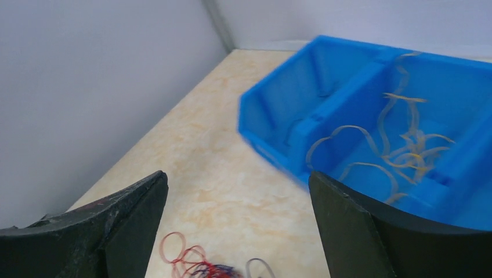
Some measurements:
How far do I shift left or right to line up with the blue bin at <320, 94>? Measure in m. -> Probably 0.161 m to the right.
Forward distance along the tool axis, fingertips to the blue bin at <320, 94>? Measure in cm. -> About 33.5 cm.
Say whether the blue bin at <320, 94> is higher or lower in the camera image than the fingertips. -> The blue bin at <320, 94> is higher in the camera image.
